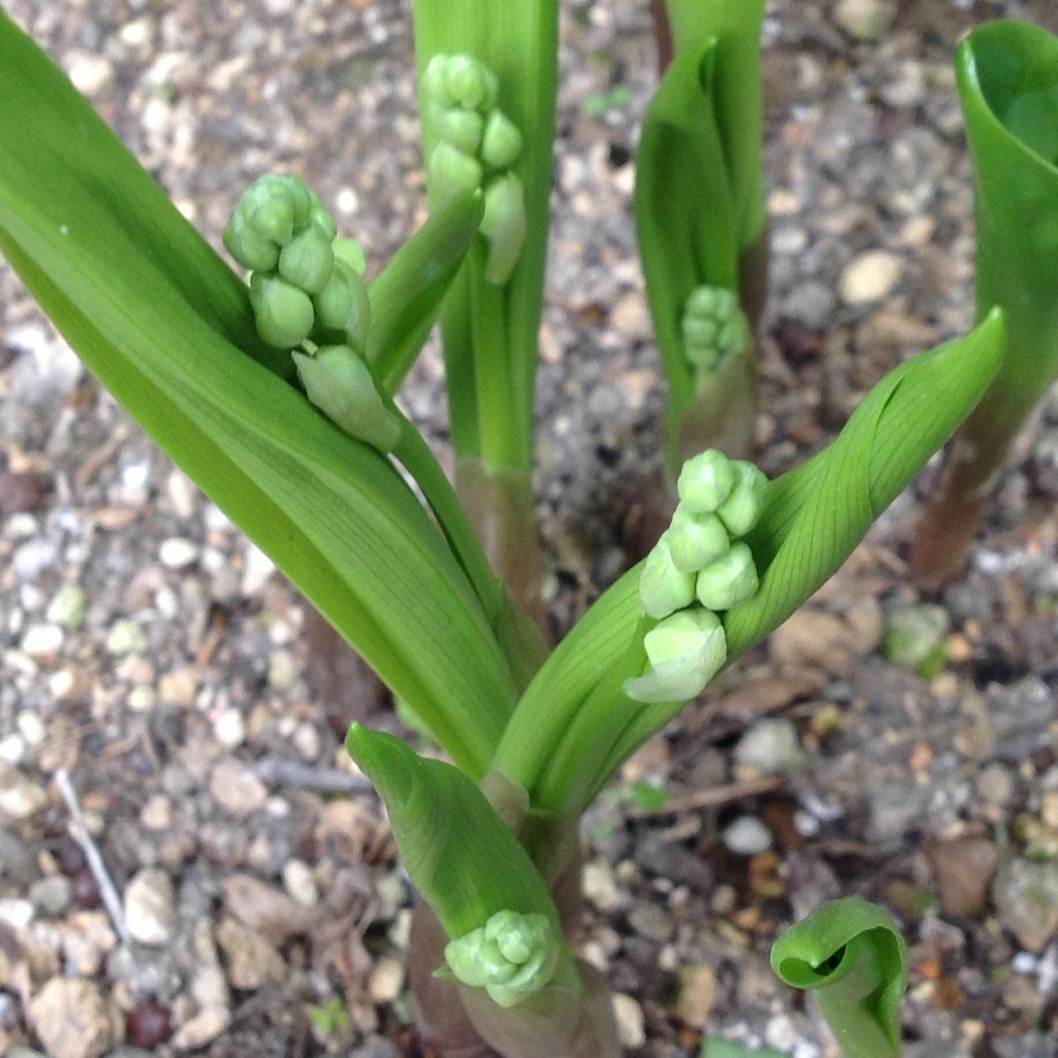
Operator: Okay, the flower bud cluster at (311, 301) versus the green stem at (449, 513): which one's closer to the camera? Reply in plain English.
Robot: The flower bud cluster is closest.
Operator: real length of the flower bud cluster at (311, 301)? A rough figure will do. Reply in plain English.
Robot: It comes to about 0.03m.
